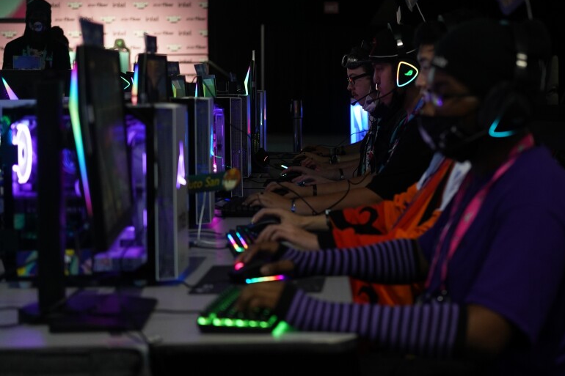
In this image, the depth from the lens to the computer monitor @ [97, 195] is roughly 2.14m.
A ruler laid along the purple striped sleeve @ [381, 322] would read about 0.31m.
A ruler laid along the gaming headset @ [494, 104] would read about 0.24m.
